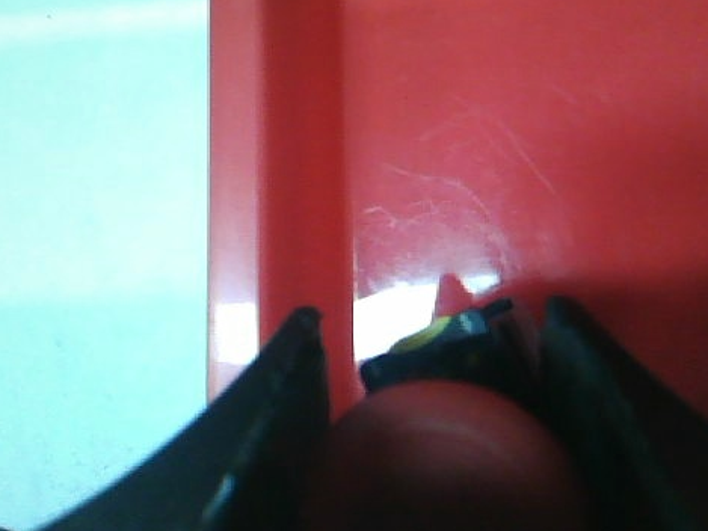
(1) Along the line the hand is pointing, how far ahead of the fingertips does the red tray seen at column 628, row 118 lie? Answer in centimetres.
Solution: Approximately 7.7 cm
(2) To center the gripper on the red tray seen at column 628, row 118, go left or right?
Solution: Right
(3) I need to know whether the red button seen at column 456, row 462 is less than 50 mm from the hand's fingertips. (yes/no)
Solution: Yes
